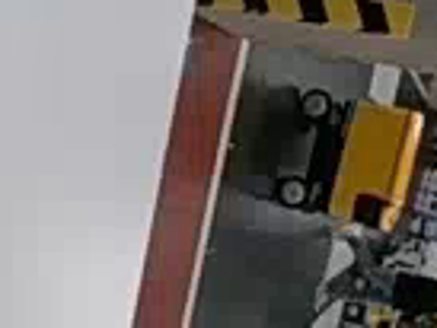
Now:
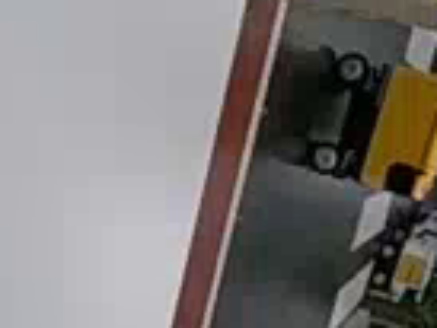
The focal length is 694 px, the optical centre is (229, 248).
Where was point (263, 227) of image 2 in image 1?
[233, 262]
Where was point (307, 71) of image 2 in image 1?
[272, 108]
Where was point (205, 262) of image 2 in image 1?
[176, 299]
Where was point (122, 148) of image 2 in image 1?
[66, 178]
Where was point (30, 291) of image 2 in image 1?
out of view
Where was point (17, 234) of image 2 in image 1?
out of view
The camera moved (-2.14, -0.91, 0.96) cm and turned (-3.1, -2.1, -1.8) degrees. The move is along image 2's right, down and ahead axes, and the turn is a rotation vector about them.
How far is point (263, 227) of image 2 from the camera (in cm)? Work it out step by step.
Match in image 1: (233, 262)
Lens distortion: small
Corrected for the turn = (233, 262) rotated by (3.1, 2.1, 1.8) degrees = (259, 225)
Disparity in x = 259 - 263 = -4 px, too small to triangulate
Depth: about 378.1 cm
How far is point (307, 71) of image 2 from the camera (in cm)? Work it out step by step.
Match in image 1: (272, 108)
Lens distortion: small
Corrected for the turn = (272, 108) rotated by (3.1, 2.1, 1.8) degrees = (303, 70)
Disparity in x = 303 - 307 = -4 px, too small to triangulate
Depth: about 372.3 cm
